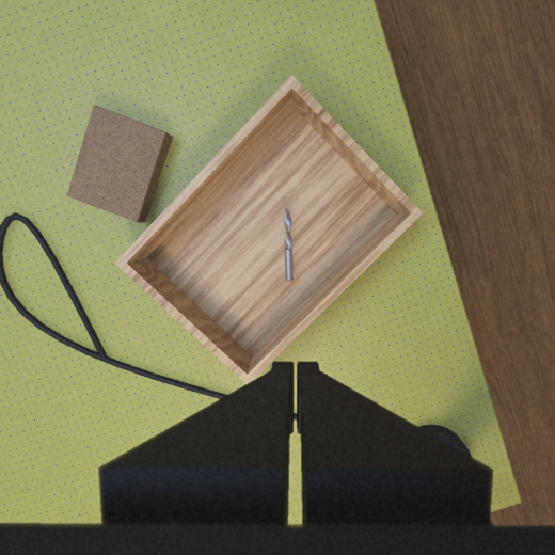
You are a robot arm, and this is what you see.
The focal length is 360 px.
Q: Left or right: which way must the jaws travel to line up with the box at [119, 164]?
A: left
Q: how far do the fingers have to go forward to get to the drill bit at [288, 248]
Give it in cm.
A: It's 26.3 cm.
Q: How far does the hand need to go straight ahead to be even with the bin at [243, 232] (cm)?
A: 26.9 cm forward.
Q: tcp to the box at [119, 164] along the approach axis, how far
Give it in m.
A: About 0.246 m.
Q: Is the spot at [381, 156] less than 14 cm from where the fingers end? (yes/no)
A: no
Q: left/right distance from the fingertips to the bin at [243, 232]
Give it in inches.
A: 2.2 in to the left.
